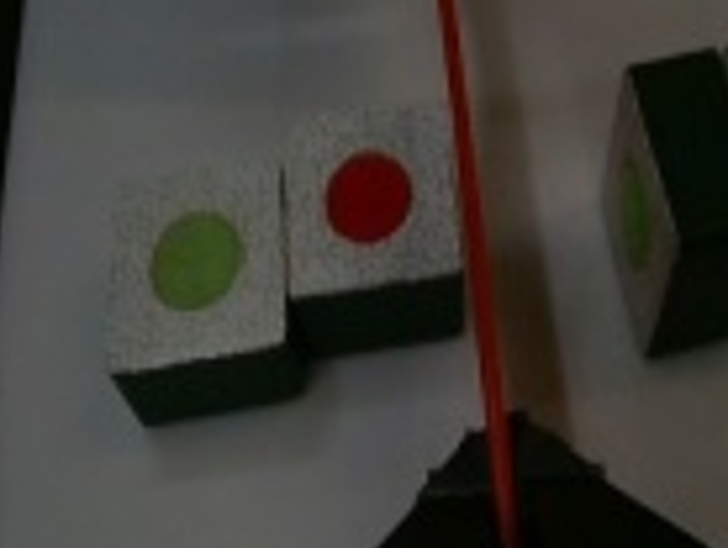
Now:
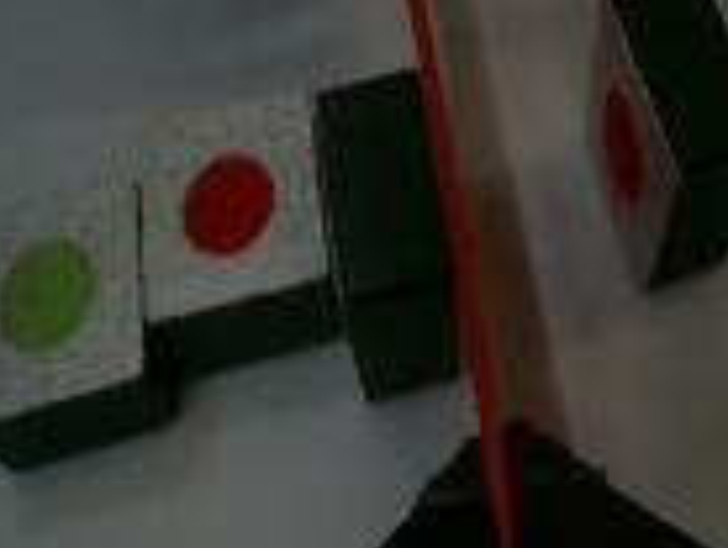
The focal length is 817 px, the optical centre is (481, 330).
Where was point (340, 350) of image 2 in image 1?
[461, 349]
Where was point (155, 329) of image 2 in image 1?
[296, 304]
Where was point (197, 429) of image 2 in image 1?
[320, 407]
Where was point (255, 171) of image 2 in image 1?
[393, 169]
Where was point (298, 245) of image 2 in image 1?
[434, 241]
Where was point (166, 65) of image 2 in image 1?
[297, 69]
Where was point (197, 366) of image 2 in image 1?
[325, 347]
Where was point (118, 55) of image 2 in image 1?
[253, 54]
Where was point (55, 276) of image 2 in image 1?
[205, 244]
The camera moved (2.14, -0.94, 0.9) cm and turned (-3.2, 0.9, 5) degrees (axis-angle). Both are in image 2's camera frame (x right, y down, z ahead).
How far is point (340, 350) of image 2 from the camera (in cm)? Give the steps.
In image 1: (461, 349)
Lens distortion: small
Without the rotation = (461, 349) rotated by (3.2, -0.9, -5) degrees = (448, 306)
Disparity in x = 448 − 340 = 108 px
Pixels from centre = 448 − 481 = -33 px
Depth = (focal length × move right − pixels from centre × move ahead) ÷ disparity = (817 × 2.14 − (-33) × 0.9) ÷ 108 = (1748.38 − (-29.7)) ÷ 108 = 1778.08 ÷ 108 = 16.5 cm
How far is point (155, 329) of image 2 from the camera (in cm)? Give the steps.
In image 1: (296, 304)
Lens distortion: small
Without the rotation = (296, 304) rotated by (3.2, -0.9, -5) degrees = (278, 275)
Disparity in x = 278 − 155 = 123 px
Pixels from centre = 278 − 481 = -203 px
Depth = (focal length × move right − pixels from centre × move ahead) ÷ disparity = (817 × 2.14 − (-203) × 0.9) ÷ 123 = (1748.38 − (-182.7)) ÷ 123 = 1931.08 ÷ 123 = 15.7 cm
